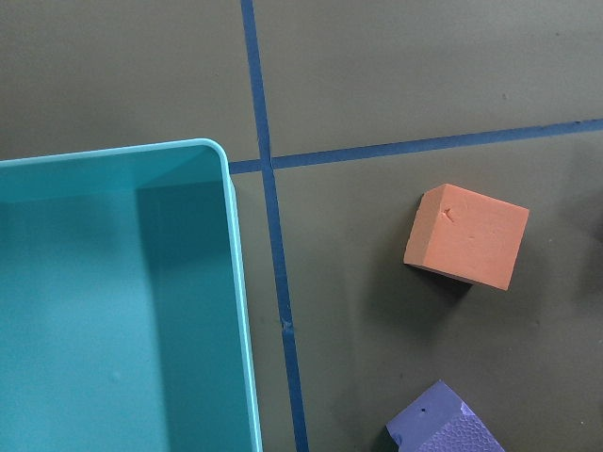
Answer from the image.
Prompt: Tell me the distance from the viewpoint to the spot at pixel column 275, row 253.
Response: roughly 36.4 cm

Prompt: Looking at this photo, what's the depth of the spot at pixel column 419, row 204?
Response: roughly 36.8 cm

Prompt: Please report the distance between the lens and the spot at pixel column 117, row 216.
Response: roughly 36.0 cm

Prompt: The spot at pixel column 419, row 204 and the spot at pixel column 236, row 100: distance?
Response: roughly 17.7 cm

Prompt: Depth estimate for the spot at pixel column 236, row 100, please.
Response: roughly 36.6 cm

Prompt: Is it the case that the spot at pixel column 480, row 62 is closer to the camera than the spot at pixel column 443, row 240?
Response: no

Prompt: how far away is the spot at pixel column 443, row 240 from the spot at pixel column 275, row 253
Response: roughly 13.4 cm

